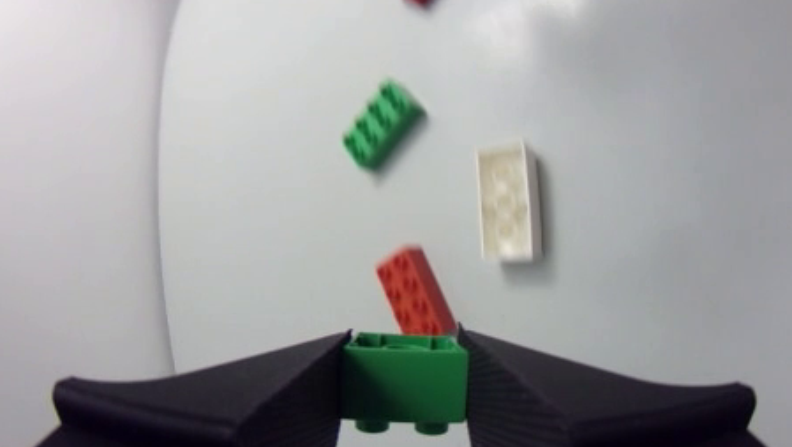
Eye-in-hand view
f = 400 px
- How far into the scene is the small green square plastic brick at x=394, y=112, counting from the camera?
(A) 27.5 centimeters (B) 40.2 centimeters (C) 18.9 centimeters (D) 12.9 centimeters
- A
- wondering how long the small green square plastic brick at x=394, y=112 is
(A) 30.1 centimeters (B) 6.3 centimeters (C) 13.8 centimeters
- B
